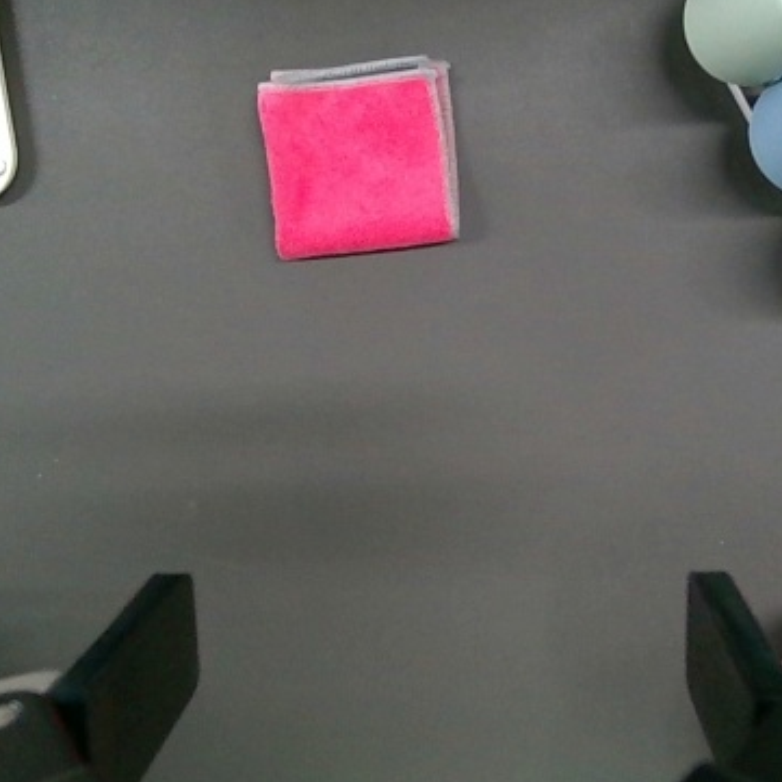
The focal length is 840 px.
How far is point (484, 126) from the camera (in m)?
0.55
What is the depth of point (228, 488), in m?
0.60
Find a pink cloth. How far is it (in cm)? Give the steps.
Position in the image: (356, 135)
Endpoints: (269, 168), (454, 147)
Size in the image = sqrt((454 - 269)**2 + (168 - 147)**2) = 186 px
True size ~ 12.1 cm
Depth = focal length * true size / size in the image = 840 * 12.1 / 186 = 54.6 cm
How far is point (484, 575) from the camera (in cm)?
60.3
